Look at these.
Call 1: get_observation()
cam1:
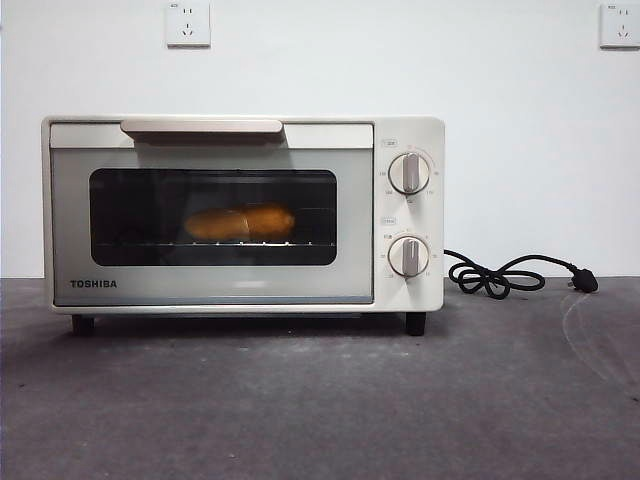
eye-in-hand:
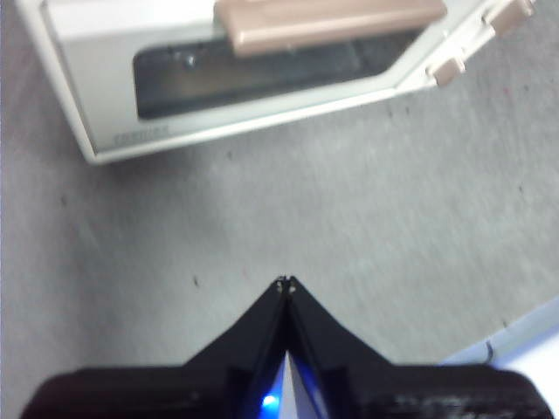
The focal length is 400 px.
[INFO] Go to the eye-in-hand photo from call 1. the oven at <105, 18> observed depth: 18.2 centimeters
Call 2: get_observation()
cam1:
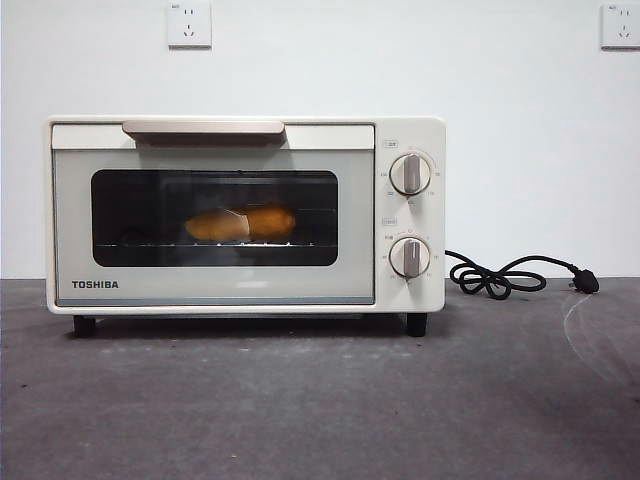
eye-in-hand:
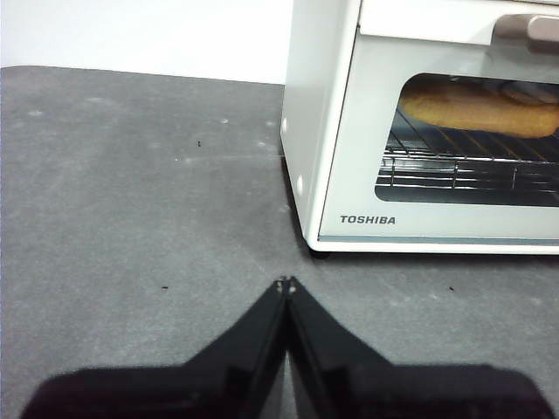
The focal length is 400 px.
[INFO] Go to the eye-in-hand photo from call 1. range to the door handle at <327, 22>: 20.8 centimeters
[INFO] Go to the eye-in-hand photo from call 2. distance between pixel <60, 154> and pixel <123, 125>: 9.7 centimeters
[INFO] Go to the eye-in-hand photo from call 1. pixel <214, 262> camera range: 35.1 centimeters
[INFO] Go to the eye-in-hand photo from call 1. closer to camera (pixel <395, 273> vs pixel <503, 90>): pixel <395, 273>
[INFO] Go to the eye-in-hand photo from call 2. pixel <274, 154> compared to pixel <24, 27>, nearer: pixel <274, 154>
